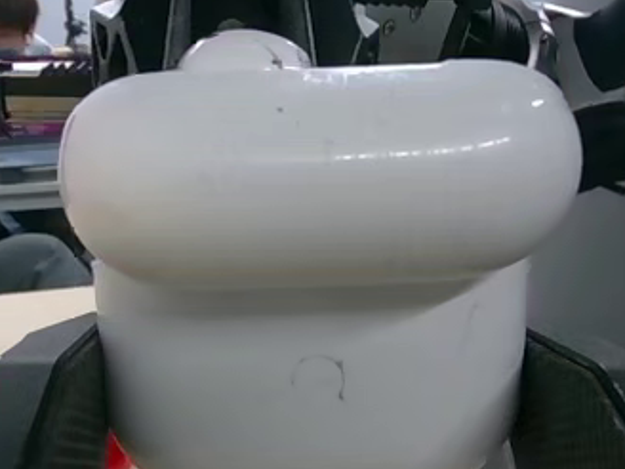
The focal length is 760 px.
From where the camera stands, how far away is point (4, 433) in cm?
6.7

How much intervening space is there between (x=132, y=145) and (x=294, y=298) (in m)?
0.023

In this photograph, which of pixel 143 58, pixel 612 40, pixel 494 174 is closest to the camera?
pixel 494 174

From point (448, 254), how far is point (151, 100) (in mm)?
33

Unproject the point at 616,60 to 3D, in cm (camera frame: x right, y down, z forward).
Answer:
(12.8, -7.3, 33.2)

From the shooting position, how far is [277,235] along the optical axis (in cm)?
7.3

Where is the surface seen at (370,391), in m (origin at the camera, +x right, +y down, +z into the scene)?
(0.006, 0.018, 0.084)

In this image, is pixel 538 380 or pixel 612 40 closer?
pixel 538 380

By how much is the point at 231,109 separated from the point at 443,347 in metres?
0.034

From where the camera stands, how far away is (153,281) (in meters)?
0.078

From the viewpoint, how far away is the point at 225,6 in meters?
0.160

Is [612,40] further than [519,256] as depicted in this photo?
Yes

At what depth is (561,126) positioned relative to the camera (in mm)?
78

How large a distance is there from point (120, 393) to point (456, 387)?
0.039 meters

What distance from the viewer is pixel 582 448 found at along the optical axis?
0.255ft

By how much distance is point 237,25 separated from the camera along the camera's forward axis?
160mm

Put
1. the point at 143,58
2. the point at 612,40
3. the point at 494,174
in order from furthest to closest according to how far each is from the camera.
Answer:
the point at 612,40, the point at 143,58, the point at 494,174

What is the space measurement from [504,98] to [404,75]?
1.0 centimetres

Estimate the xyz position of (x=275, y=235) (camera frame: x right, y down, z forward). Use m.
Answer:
(-0.004, 0.000, 0.073)

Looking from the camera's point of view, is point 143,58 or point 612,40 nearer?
point 143,58

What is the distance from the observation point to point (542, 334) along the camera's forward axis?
0.093 m

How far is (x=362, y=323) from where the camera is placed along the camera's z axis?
82 millimetres
